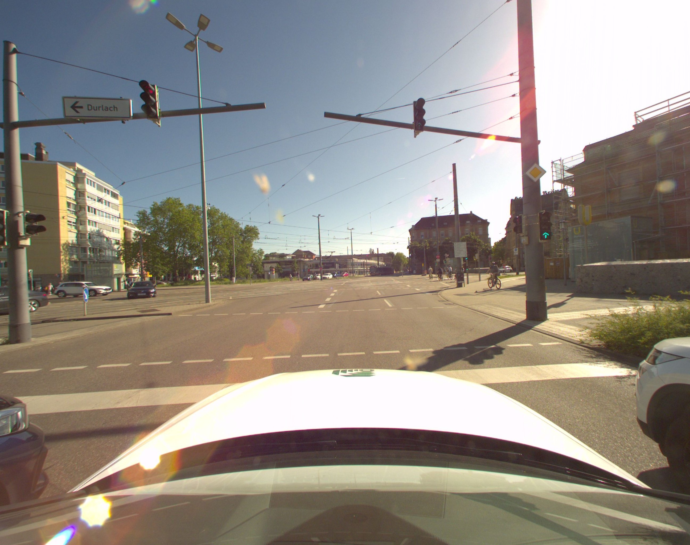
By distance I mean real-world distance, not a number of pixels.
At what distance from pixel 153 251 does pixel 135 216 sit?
8121 mm

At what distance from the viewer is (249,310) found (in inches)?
448

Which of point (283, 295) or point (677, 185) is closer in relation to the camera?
point (283, 295)

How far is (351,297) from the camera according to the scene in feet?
53.5

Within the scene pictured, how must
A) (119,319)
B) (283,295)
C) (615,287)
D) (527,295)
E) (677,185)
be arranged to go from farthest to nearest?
(677,185)
(283,295)
(615,287)
(119,319)
(527,295)

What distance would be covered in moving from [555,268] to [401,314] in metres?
23.6

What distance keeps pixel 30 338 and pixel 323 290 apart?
15960 millimetres

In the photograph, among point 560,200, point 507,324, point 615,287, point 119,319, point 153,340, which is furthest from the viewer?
point 560,200

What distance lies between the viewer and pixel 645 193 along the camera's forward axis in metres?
21.9

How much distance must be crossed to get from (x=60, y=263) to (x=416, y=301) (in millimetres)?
63628

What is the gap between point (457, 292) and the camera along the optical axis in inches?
684

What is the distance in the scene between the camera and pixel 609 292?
1170cm

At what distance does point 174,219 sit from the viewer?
52.6 metres

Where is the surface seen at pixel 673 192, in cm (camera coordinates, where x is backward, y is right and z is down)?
(-2064, 2585, -619)

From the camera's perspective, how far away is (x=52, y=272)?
4538 centimetres

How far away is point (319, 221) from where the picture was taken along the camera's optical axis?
182 ft

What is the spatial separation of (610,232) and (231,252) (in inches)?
2652

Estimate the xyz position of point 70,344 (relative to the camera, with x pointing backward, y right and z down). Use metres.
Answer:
(-6.13, -6.64, 1.72)

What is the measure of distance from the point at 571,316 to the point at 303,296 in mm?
13826

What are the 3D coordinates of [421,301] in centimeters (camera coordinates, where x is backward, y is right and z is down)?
(-1350, 377, 158)

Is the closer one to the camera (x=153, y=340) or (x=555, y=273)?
(x=153, y=340)

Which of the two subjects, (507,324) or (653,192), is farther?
(653,192)

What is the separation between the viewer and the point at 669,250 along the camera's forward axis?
18.6m
